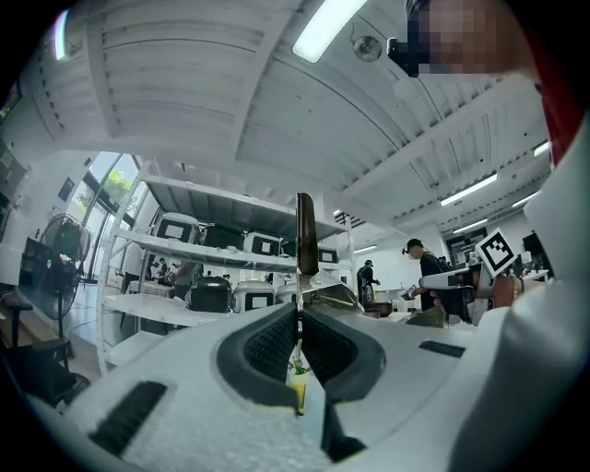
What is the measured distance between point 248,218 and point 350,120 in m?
1.58

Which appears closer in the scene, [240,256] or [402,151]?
[240,256]

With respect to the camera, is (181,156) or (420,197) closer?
(181,156)

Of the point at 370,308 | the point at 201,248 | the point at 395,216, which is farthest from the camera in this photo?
the point at 395,216

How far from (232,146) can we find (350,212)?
7.658 ft

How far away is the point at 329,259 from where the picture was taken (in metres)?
1.37

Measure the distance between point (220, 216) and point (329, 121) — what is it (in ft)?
5.20

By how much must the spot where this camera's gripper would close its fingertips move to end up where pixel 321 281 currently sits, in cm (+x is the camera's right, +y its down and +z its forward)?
(1.4, -1.3, 0.3)

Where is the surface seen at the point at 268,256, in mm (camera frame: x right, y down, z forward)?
(-184, 154, 940)

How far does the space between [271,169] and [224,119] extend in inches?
36.09

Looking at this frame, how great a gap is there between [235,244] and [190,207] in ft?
2.03

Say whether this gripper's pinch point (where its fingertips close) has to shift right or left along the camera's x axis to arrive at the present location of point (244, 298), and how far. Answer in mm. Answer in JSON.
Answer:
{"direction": "left", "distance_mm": 380}

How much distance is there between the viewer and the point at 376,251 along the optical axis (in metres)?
4.74

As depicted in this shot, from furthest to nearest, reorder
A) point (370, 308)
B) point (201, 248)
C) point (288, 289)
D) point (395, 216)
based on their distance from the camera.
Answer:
point (395, 216) > point (370, 308) > point (288, 289) > point (201, 248)

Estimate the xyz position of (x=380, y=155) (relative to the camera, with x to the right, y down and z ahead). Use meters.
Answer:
(1.223, -1.143, 1.658)

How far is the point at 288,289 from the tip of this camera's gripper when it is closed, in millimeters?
1103

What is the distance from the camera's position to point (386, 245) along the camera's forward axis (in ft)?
14.60

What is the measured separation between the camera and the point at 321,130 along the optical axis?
142.7 centimetres

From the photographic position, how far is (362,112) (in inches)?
44.63

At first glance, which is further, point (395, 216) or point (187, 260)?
point (395, 216)

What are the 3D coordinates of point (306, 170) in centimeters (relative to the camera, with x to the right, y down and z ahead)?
(17.5, -101.2, 205.5)

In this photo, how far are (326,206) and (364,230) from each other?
2815mm

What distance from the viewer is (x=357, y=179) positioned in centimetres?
217.3

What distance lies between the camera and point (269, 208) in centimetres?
109.0

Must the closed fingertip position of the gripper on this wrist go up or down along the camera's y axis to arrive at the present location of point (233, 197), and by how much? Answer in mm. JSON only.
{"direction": "up", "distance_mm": 323}

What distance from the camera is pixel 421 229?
3.53m

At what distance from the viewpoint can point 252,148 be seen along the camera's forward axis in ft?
5.44
